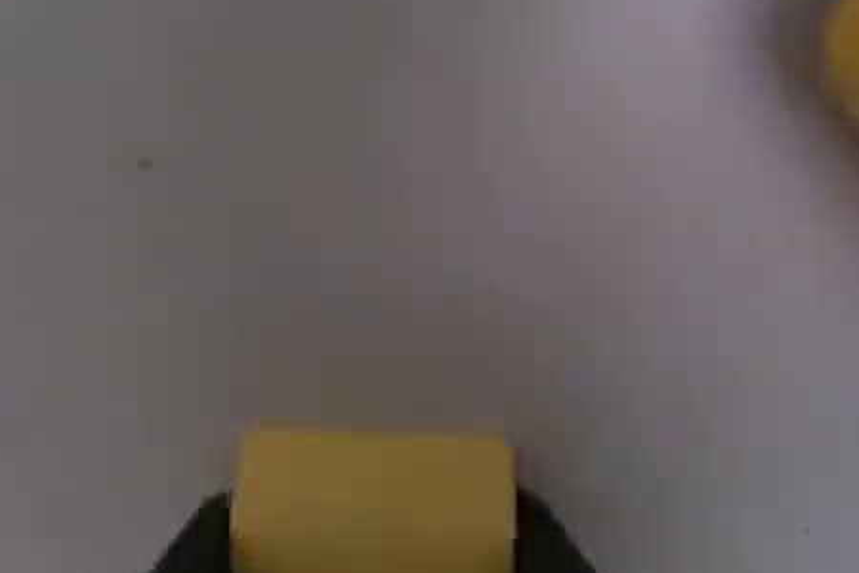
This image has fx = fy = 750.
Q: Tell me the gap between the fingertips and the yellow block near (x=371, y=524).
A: roughly 0.7 inches
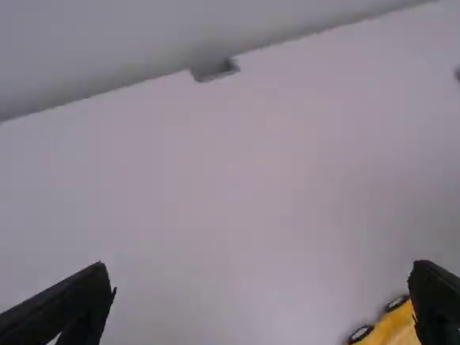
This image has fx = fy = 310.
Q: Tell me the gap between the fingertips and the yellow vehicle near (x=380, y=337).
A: roughly 8.9 inches
